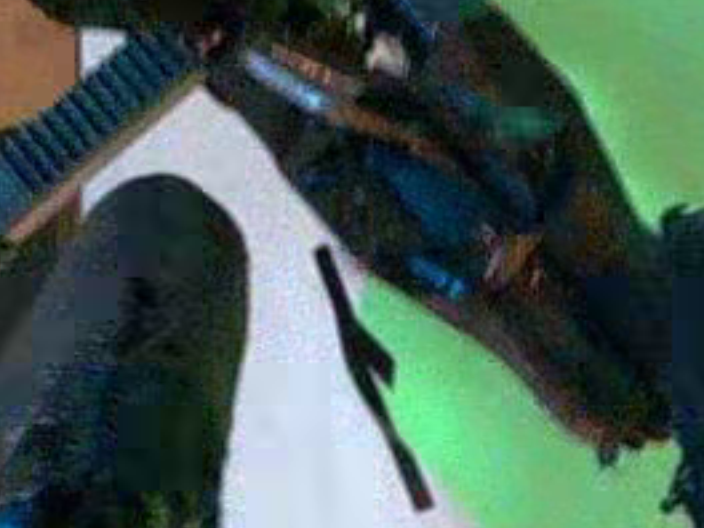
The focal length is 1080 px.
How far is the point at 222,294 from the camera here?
0.09m

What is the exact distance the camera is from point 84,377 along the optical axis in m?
0.07

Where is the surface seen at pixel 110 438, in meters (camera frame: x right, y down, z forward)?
(-0.014, 0.010, 0.066)

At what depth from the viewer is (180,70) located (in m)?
0.15

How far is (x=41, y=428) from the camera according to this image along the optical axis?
6.6 cm

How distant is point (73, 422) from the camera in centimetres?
6.6

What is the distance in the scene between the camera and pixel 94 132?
0.505ft

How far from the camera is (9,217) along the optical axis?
157 mm

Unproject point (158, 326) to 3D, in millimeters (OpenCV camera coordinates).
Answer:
(-13, 4, 74)

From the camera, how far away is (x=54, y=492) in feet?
0.21

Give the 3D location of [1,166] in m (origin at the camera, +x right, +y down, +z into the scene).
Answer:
(-0.051, -0.014, 0.156)

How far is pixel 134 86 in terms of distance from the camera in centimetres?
15.0
